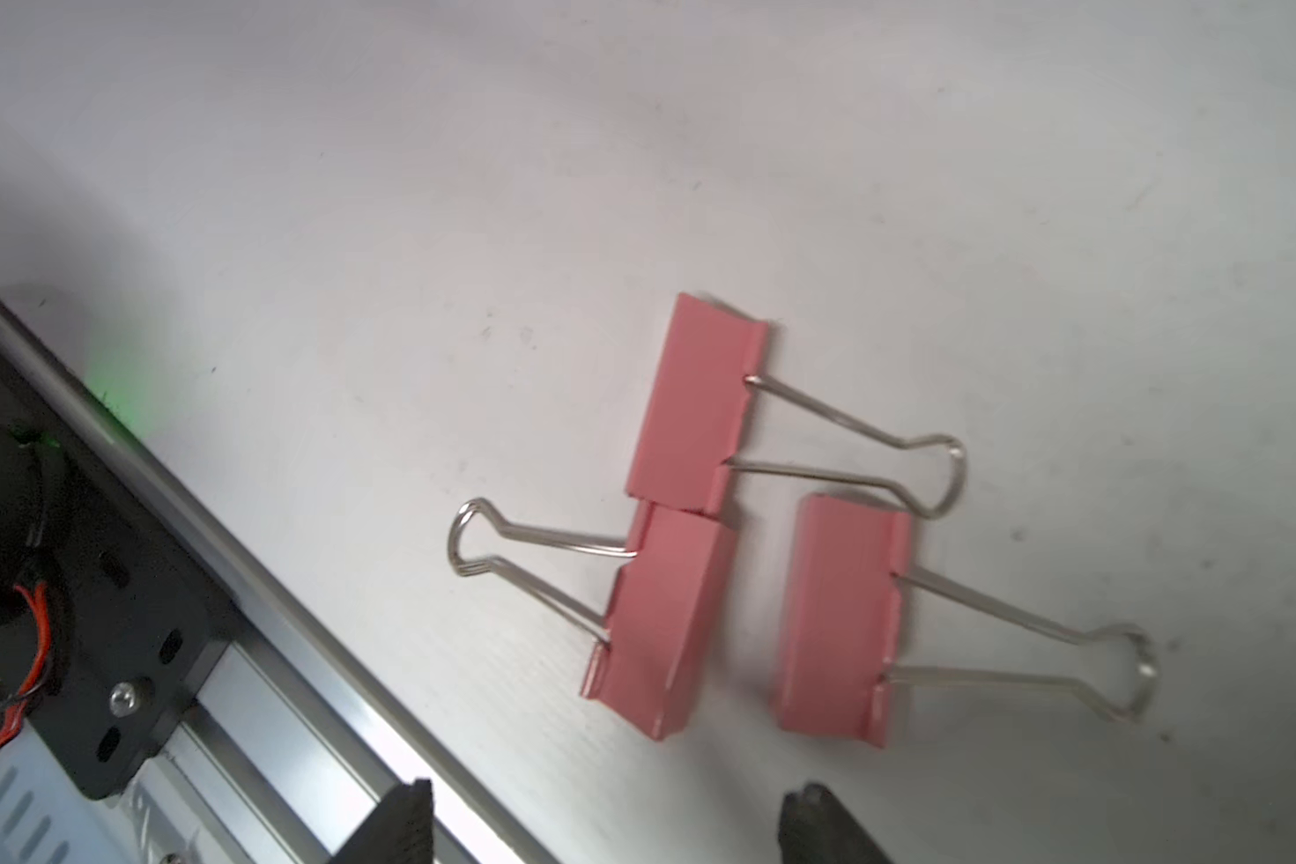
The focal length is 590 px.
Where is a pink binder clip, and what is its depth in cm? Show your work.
Pixel: (855, 570)
Opposite edges: (785, 609), (1158, 672)
Span in pixels = √((1158 − 785)² + (672 − 609)²) = 378 px
Physical span ≈ 8.3 cm
Depth = focal length × physical span / span in pixels = 590 × 8.3 / 378 = 13.0 cm
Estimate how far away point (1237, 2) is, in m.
0.15
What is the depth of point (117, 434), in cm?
21.5
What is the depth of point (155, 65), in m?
0.24
